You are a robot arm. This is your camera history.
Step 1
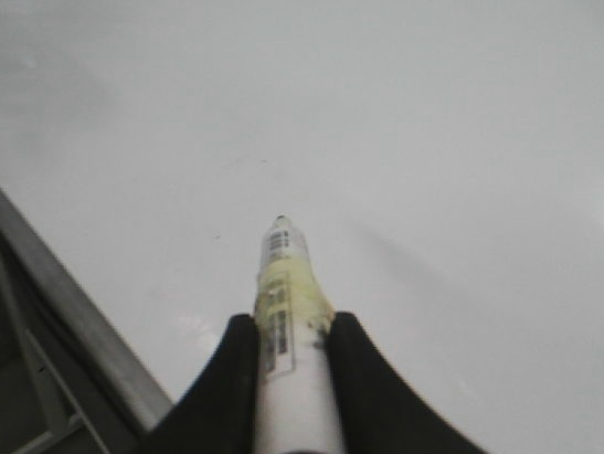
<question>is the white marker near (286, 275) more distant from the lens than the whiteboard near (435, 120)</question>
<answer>No.</answer>
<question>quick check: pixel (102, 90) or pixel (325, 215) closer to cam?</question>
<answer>Pixel (325, 215).</answer>
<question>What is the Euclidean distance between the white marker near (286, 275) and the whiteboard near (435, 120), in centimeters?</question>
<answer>Around 19.9 centimeters.</answer>
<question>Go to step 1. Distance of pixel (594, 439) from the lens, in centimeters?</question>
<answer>Around 22.4 centimeters.</answer>
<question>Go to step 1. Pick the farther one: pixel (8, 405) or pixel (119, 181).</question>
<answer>Pixel (8, 405).</answer>
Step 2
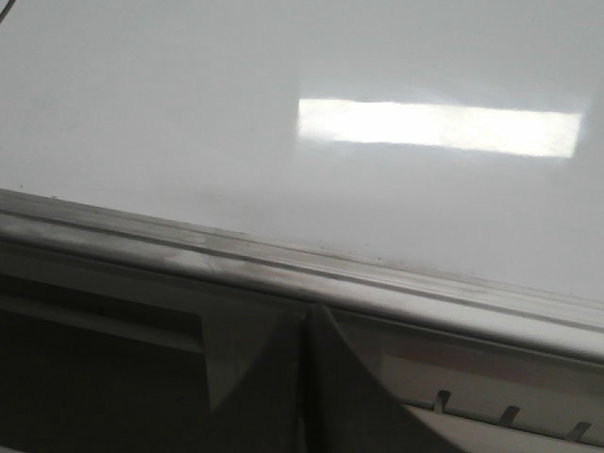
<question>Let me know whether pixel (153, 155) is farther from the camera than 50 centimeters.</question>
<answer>No.</answer>
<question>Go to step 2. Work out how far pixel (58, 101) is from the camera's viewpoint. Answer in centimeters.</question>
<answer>Around 21.9 centimeters.</answer>
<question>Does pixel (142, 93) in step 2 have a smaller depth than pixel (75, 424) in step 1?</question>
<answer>Yes.</answer>
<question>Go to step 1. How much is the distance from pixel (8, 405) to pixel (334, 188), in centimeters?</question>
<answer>Around 122.7 centimeters.</answer>
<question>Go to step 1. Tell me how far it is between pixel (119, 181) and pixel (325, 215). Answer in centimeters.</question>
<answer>Around 16.3 centimeters.</answer>
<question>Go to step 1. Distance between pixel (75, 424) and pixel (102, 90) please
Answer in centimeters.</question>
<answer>Around 97.0 centimeters.</answer>
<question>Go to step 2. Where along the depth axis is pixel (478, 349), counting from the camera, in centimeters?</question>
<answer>Around 18.4 centimeters.</answer>
